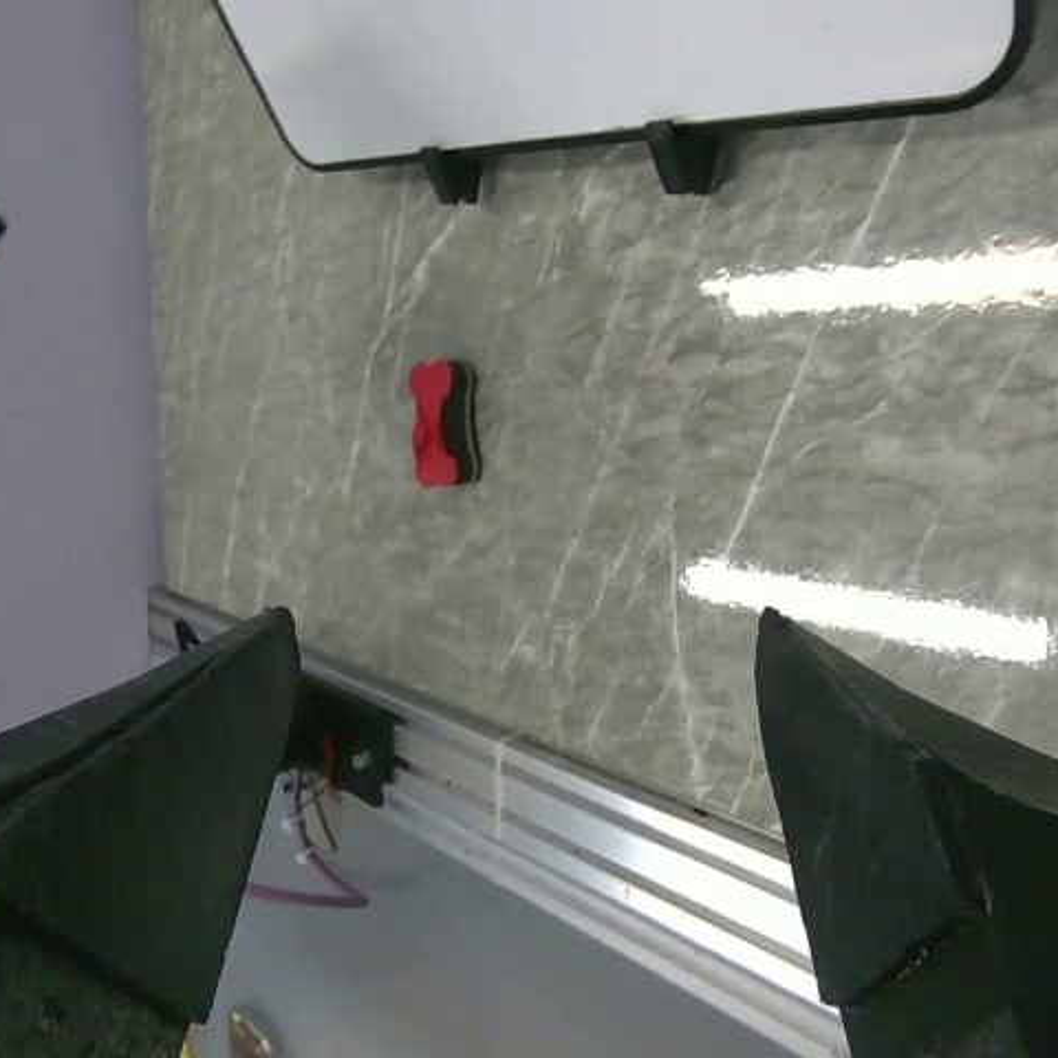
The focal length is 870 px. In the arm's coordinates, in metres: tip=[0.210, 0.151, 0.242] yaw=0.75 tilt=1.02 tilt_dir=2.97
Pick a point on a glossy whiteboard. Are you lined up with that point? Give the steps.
Glossy whiteboard: pixel (362, 78)
Going straight down, the gripper lands at: (996, 516)
Error right in the image: about -0.297 m
Error up in the image: about 0.210 m
Image right, in the arm's axes = (cos(yaw), sin(yaw)) = (cos(0.75), sin(0.75)) = (0.732, 0.682)
Image up, in the arm's axes = (-sin(yaw), cos(yaw)) = (-0.682, 0.732)
Move = error right * image right + error up * image up = -0.297 * (0.732, 0.682) + 0.210 * (-0.682, 0.732) = (-0.361, -0.049) m
Goal = tip + move = (0.210, 0.151) + (-0.361, -0.049) = (-0.151, 0.102) m
Distance to move = sqrt((-0.361)^2 + (-0.049)^2) = 0.364 m
Lined up (within 0.02 m)? 0.364 >= 0.02, so no
